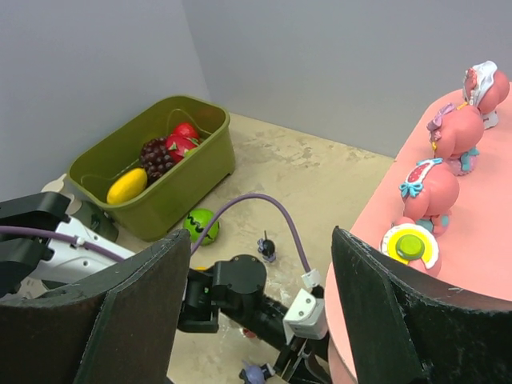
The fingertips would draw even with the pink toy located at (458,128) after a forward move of 13 cm.
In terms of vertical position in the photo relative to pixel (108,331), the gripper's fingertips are further up.
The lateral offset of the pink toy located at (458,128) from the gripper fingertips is 17 cm to the right.
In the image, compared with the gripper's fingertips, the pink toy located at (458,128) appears higher.
